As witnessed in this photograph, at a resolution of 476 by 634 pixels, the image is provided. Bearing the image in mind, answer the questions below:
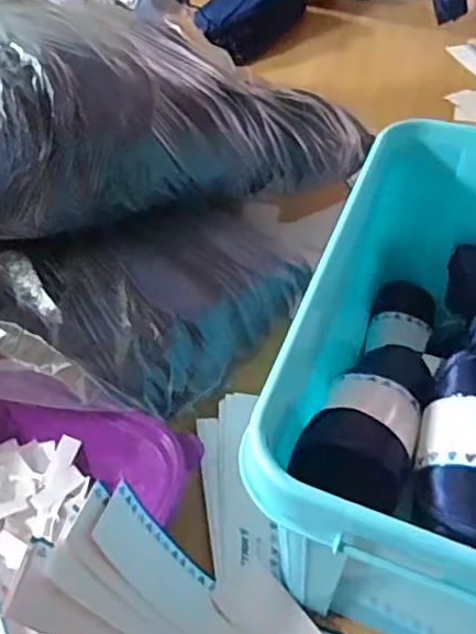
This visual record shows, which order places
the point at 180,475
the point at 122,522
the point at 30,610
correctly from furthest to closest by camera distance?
1. the point at 180,475
2. the point at 122,522
3. the point at 30,610

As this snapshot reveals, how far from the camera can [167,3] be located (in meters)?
0.507

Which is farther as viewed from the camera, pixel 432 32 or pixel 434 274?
pixel 432 32

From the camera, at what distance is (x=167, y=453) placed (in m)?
0.382

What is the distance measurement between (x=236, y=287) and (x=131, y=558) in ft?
0.601

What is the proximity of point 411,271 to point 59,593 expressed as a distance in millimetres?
297

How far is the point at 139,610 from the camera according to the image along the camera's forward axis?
1.070 ft

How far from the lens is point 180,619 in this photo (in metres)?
0.340

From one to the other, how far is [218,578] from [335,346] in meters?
0.147

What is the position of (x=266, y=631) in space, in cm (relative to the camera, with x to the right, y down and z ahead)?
(1.3, 16.6, 35.2)

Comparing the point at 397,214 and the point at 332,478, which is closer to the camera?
the point at 332,478

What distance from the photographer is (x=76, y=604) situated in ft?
1.006

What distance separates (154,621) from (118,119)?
0.302m

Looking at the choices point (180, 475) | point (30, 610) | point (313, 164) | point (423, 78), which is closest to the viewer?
point (30, 610)

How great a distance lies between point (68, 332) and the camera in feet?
1.289

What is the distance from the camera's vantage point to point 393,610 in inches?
14.28

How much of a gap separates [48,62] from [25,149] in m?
0.061

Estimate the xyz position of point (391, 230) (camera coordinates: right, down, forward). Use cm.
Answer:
(10.2, -6.0, 43.0)

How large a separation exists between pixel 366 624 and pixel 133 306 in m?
0.223

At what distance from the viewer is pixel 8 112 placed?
36.5 cm

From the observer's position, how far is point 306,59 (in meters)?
0.821

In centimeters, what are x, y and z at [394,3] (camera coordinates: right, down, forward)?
(24.0, -48.8, 96.4)

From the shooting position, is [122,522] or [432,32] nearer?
[122,522]
